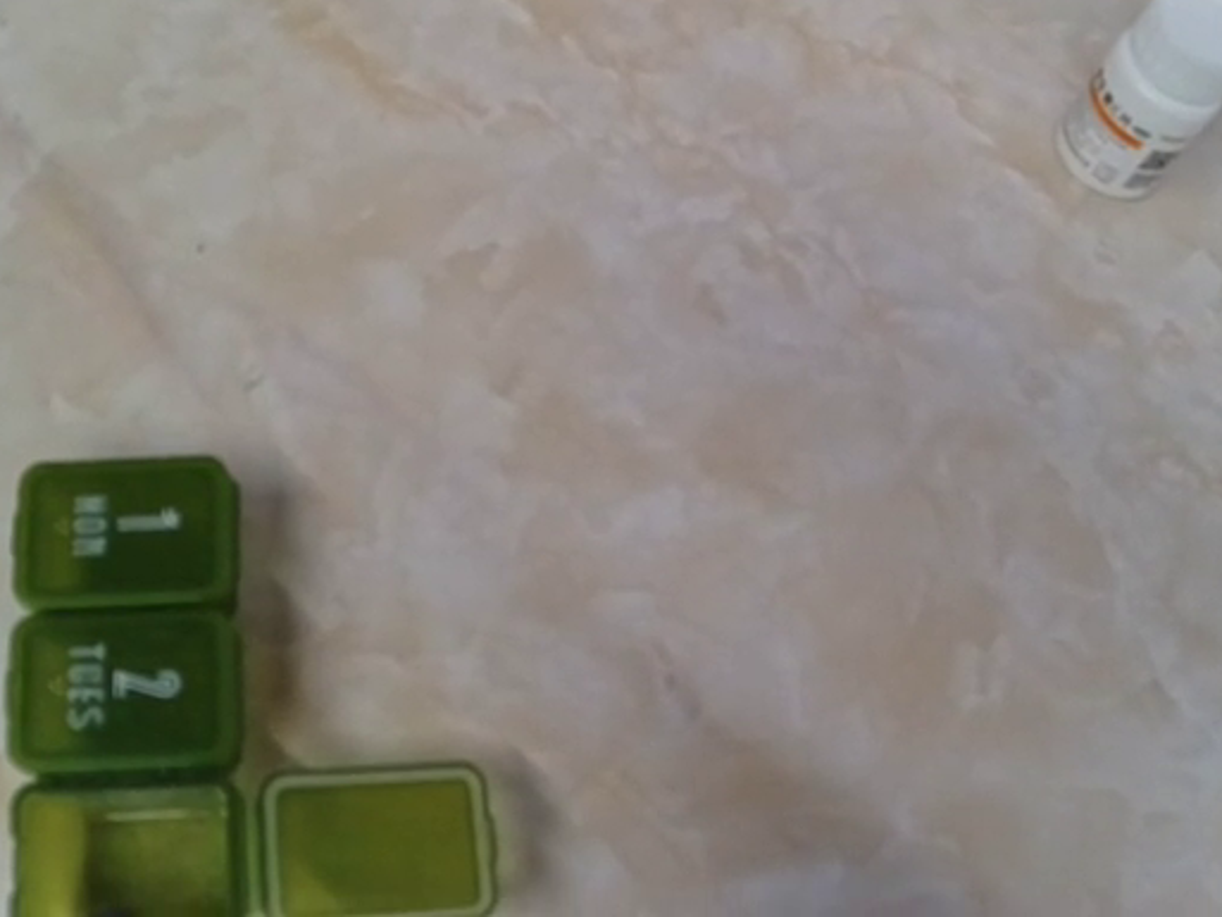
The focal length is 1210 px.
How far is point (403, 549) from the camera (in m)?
0.24
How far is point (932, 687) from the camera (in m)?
0.25
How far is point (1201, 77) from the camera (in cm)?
28.8
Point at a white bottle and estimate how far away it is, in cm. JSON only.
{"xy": [1166, 77], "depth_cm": 29.2}
